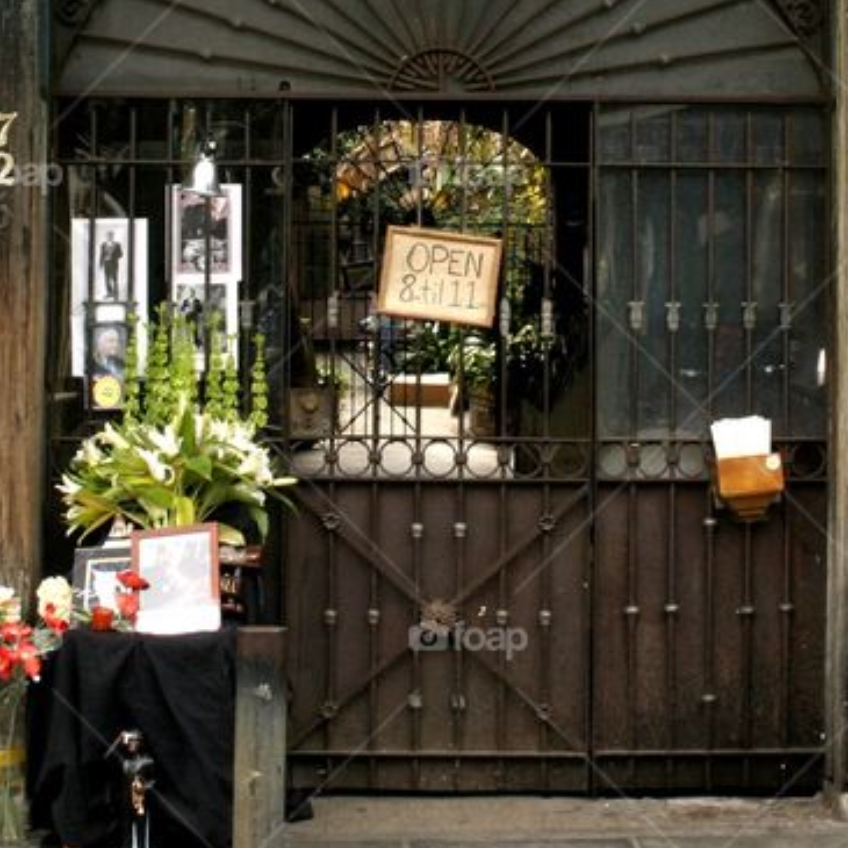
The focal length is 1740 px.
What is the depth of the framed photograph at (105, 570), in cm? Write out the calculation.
Endpoints: (105, 541), (105, 605)
Actual size ≈ 21.8 cm
Apparent size = 605 - 541 = 64 px
Depth = focal length · actual size / apparent size = 1740 · 21.8 / 64 = 592.7 cm
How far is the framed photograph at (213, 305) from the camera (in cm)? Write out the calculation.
Endpoints: (170, 300), (240, 300)
Actual size ≈ 26.1 cm
Apparent size = 240 - 170 = 70 px
Depth = focal length · actual size / apparent size = 1740 · 26.1 / 70 = 648.8 cm
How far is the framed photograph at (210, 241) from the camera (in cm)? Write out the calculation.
Endpoints: (221, 182), (221, 285)
Actual size ≈ 37.8 cm
Apparent size = 285 - 182 = 103 px
Depth = focal length · actual size / apparent size = 1740 · 37.8 / 103 = 638.6 cm
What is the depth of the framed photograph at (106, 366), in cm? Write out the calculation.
Endpoints: (113, 306), (102, 412)
Actual size ≈ 39.1 cm
Apparent size = √((113 - 102)² + (412 - 306)²) = 107 px
Depth = focal length · actual size / apparent size = 1740 · 39.1 / 107 = 635.8 cm
